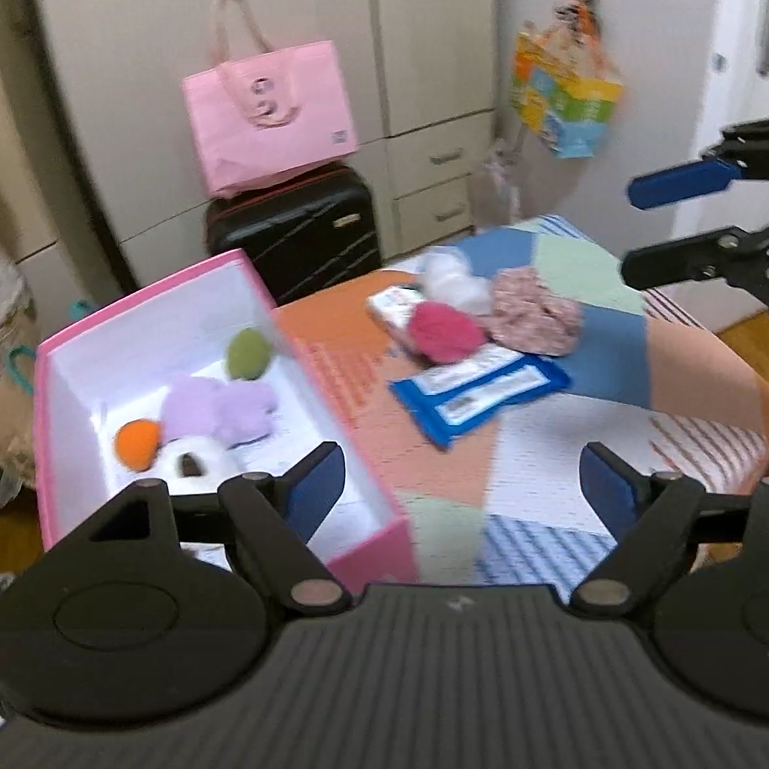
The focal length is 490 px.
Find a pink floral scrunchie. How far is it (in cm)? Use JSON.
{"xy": [534, 317], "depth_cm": 42.5}
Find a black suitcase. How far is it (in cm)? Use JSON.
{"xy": [297, 233], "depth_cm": 92.6}
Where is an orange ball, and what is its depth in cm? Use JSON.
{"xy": [137, 445], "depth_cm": 32.7}
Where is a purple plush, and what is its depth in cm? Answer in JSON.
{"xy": [221, 406], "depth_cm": 36.1}
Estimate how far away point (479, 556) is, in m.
0.313
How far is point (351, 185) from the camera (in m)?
0.968
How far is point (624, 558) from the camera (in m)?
0.068
